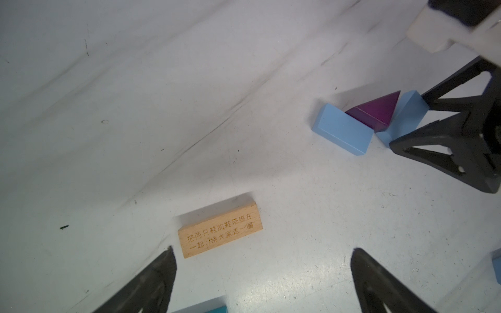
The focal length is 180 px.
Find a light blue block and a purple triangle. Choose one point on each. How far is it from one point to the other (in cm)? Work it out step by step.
Light blue block: pixel (336, 126), depth ≈ 18.2 cm
Purple triangle: pixel (373, 112), depth ≈ 17.4 cm
Offset across the image ≈ 3.5 cm
Depth offset = 18.2 − 17.4 = 0.8 cm
Total distance = √(offset across the image² + depth offset²) = √(3.5² + 0.8²) = 3.6 cm
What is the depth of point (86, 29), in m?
0.169
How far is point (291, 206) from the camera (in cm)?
18.5
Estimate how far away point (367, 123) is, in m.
0.185
